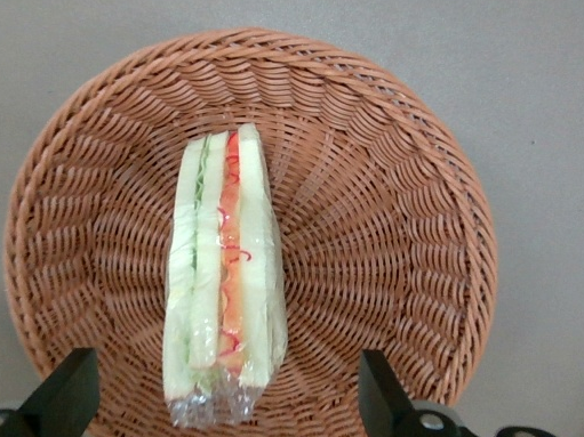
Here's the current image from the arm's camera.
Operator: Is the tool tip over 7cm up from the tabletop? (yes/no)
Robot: Yes
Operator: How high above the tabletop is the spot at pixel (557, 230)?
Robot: Around 0.0cm
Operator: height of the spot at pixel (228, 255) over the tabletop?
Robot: Around 9.4cm
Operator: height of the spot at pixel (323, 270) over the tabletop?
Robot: Around 1.5cm
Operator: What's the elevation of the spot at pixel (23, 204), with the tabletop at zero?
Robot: Around 5.7cm
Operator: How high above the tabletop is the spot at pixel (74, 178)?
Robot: Around 3.5cm
